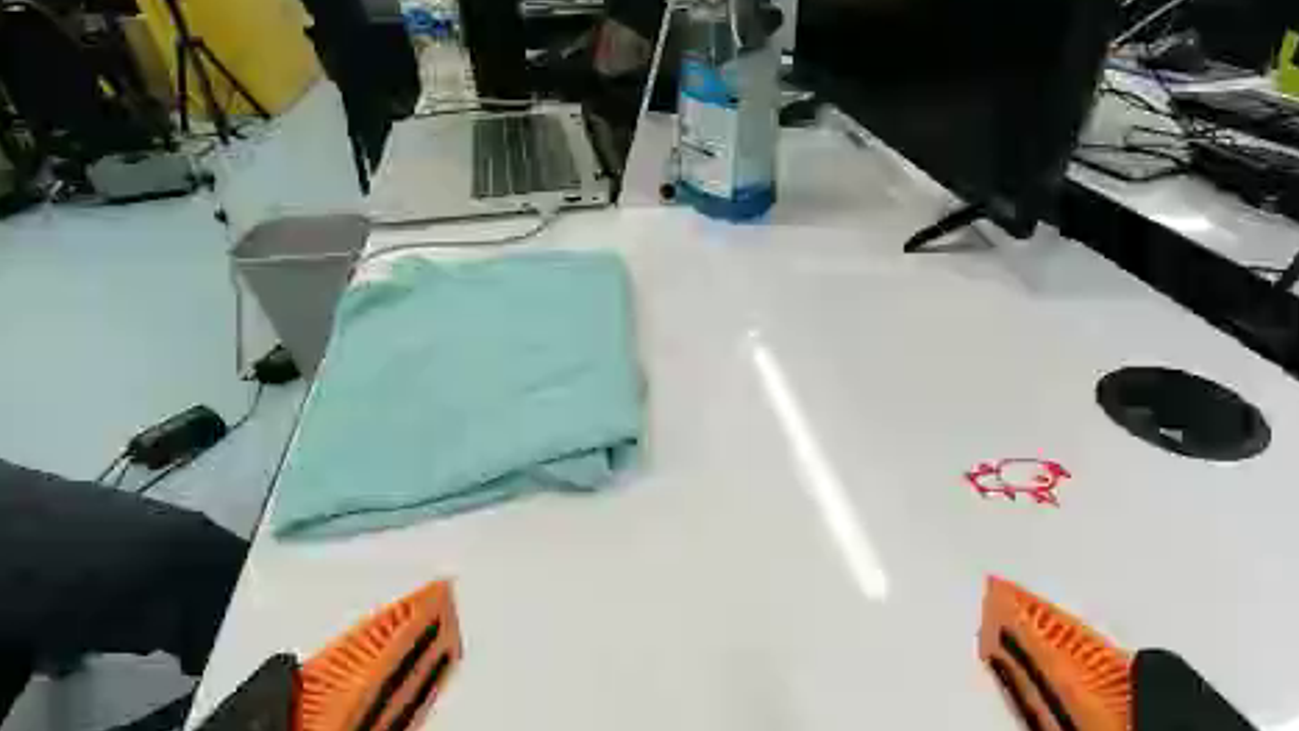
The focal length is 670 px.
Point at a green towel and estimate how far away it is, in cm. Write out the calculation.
Position in the image: (474, 387)
Endpoints: (305, 407), (641, 359)
Span in the image = √((641 − 305)² + (407 − 359)²) = 339 px
Actual span ≈ 19.4 cm
Distance = focal length × actual span ÷ span in the image = 670 × 19.4 ÷ 339 = 38.3 cm
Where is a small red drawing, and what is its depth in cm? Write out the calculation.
Position in the image: (1019, 485)
Endpoints: (969, 480), (1063, 480)
Span in the image = 1063 − 969 = 94 px
Actual span ≈ 4.8 cm
Distance = focal length × actual span ÷ span in the image = 670 × 4.8 ÷ 94 = 34.2 cm
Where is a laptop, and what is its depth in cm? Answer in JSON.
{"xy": [496, 165], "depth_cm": 68.5}
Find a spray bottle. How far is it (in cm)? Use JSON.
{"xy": [732, 62], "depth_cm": 53.4}
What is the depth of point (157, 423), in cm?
164.4
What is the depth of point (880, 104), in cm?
64.3
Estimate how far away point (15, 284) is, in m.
2.228
